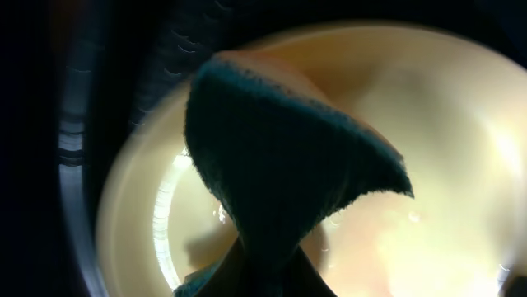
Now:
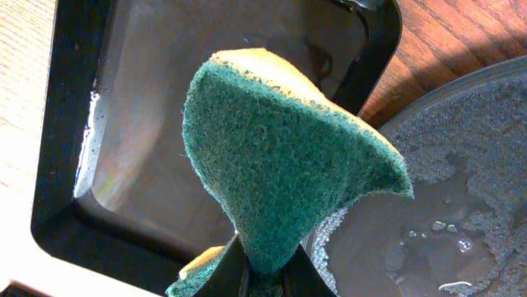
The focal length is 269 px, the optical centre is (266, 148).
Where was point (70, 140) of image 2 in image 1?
out of view
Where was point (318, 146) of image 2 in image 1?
moved
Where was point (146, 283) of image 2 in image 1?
out of view
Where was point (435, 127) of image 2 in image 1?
out of view
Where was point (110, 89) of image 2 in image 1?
out of view
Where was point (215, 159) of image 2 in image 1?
moved
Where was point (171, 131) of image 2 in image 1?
out of view
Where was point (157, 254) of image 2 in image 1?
out of view
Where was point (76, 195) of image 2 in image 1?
out of view
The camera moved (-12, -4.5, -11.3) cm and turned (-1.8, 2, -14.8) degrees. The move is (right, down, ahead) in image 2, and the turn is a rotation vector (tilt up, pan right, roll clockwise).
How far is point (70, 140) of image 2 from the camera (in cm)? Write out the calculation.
In image 1: out of view, so can't triangulate
Estimated depth ≈ 20.9 cm
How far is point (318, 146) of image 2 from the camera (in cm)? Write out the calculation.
In image 1: it moved, so can't triangulate
Estimated depth ≈ 6.5 cm
